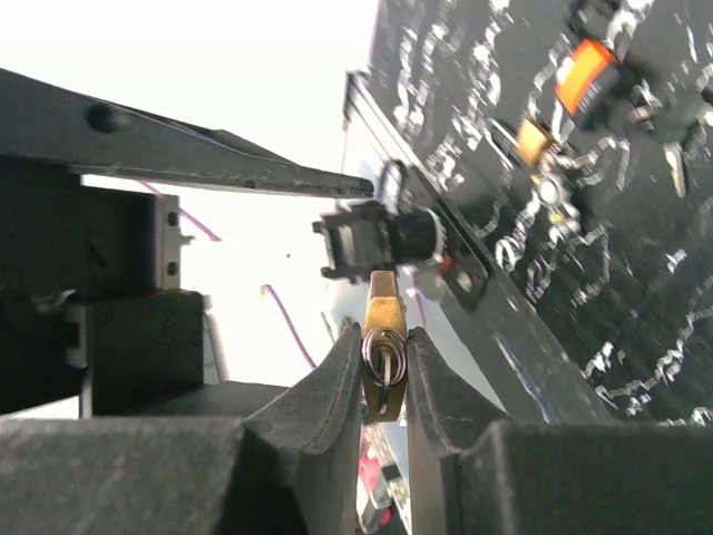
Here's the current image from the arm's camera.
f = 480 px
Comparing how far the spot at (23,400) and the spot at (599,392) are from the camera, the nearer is the spot at (23,400).
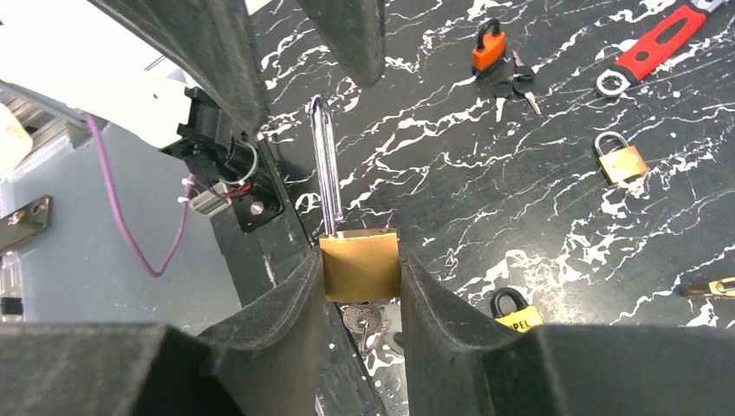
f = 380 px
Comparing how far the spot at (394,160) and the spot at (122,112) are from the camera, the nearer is the spot at (122,112).
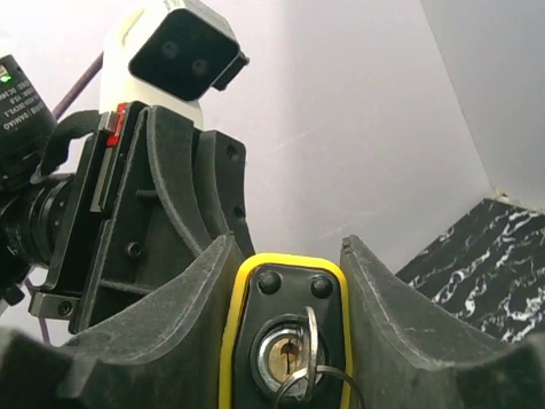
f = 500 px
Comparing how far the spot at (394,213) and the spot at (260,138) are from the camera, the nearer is the spot at (260,138).
